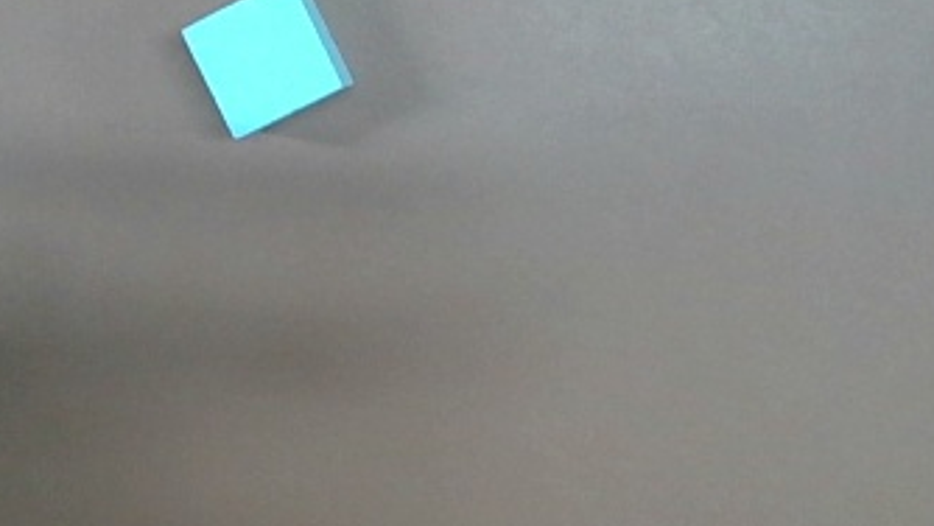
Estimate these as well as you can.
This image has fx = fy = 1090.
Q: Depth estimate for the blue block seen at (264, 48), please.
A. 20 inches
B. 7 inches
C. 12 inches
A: A
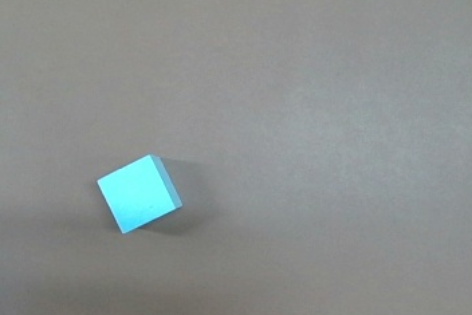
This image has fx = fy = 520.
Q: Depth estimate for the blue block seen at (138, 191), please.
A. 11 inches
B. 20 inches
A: B
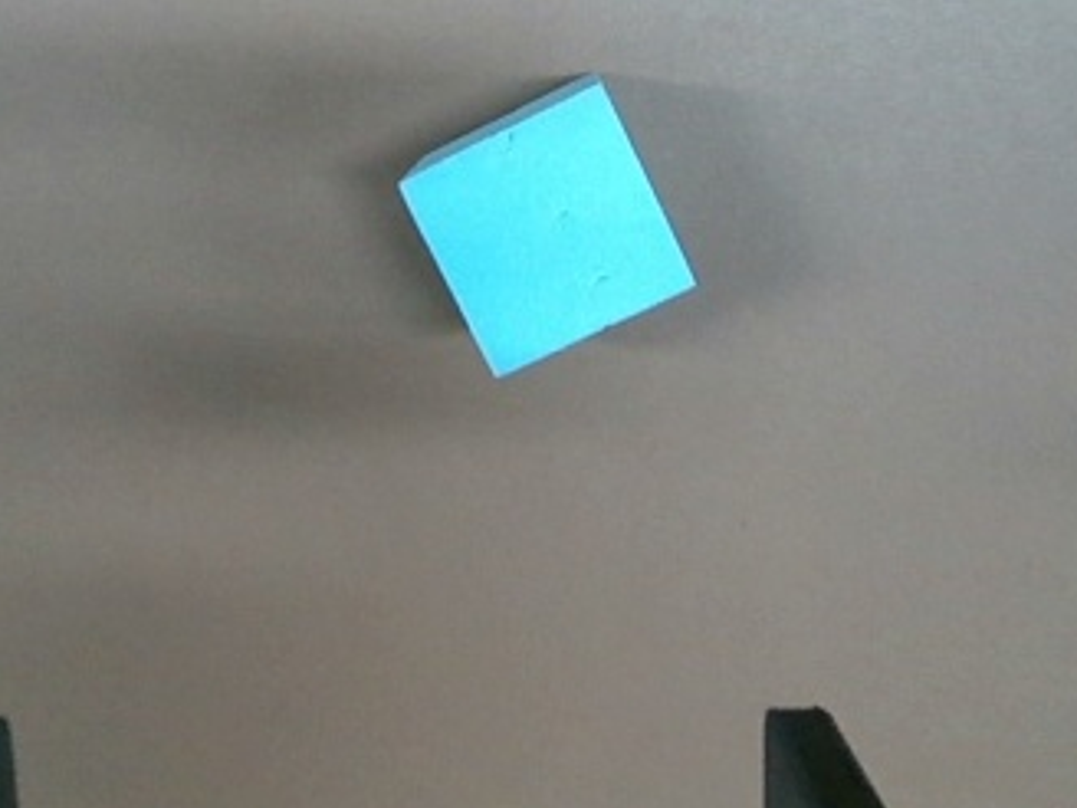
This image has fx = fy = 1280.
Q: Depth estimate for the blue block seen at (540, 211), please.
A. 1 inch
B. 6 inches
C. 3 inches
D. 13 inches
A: D
